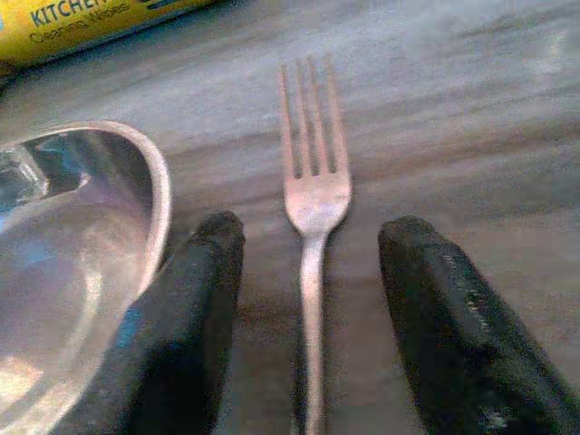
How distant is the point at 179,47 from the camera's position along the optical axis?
0.238 meters

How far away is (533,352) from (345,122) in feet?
0.321

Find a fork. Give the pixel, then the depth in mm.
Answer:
(313, 195), 120 mm

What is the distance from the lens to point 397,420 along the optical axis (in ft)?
0.245

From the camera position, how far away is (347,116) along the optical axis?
140 millimetres

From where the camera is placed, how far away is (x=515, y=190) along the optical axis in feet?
0.329

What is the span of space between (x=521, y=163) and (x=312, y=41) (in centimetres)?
12.3

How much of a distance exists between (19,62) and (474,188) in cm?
34.3

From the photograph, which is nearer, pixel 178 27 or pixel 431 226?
pixel 431 226

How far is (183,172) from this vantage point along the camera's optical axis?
5.83 inches

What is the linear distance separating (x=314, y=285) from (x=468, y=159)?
0.202 feet

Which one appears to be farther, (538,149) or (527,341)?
(538,149)

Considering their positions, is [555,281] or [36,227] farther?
[36,227]

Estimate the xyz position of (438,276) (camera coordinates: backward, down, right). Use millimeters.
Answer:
(-73, 13, 29)

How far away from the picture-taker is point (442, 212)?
0.334ft

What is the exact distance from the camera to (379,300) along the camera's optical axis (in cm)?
9.1

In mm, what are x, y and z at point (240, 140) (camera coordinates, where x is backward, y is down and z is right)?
(-152, -30, -21)

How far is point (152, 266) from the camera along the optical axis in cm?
8.5
